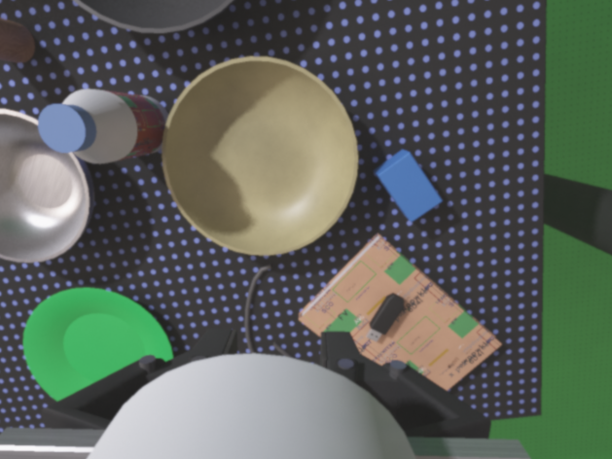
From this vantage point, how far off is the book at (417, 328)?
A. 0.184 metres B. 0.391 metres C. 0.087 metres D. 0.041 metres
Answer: B
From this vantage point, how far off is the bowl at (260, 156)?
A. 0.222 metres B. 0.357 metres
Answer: B
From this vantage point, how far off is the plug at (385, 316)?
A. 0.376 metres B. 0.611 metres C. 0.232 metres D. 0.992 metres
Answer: A
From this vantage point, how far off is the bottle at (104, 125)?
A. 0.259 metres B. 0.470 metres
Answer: A
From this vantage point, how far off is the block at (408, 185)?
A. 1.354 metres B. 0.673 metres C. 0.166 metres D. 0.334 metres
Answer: D
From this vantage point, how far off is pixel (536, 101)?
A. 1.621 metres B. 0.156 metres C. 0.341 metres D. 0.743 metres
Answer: C
